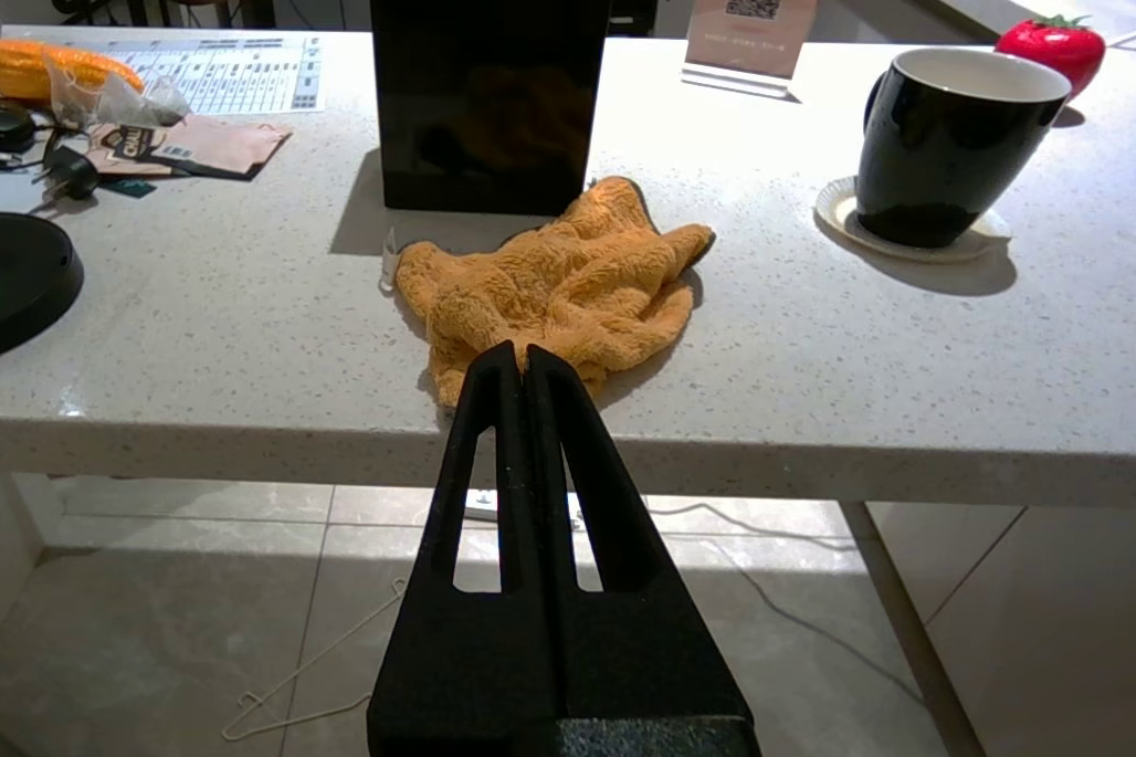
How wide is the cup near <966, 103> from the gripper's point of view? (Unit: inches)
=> Approximately 3.9 in.
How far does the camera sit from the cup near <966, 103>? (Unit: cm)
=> Estimated at 39.5 cm.
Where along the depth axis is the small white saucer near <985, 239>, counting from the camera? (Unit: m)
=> About 0.471 m from the camera.
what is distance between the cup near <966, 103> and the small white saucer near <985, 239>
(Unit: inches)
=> They're about 4.6 in apart.
